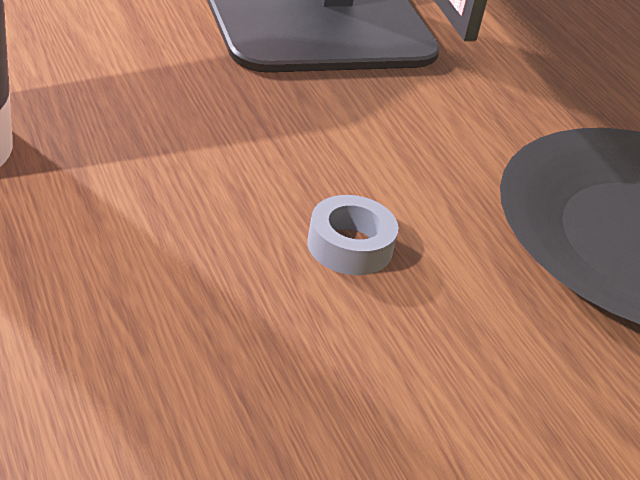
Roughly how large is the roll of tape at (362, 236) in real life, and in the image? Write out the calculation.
True size ≈ 5.1 cm
Endpoints: (310, 226), (394, 243)
Size in the image = √((394 - 310)² + (243 - 226)²) = 86 px
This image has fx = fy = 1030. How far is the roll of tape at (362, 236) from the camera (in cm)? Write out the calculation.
Distance = focal length × true size / size in the image = 1030 × 5.1 / 86 = 61.1 cm
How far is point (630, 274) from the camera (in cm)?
64.1
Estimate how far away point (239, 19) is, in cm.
80.6
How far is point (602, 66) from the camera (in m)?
0.851
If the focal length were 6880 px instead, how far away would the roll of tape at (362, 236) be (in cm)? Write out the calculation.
Distance = focal length × true size / size in the image = 6880 × 5.1 / 86 = 408.0 cm
